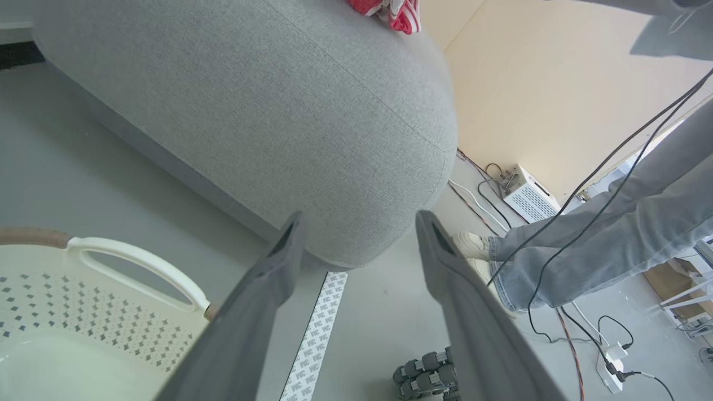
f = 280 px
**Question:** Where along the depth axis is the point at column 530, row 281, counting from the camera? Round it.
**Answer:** about 0.71 meters

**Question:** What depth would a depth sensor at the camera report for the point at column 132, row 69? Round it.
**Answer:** about 0.32 meters

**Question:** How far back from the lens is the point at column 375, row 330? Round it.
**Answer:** about 0.51 meters

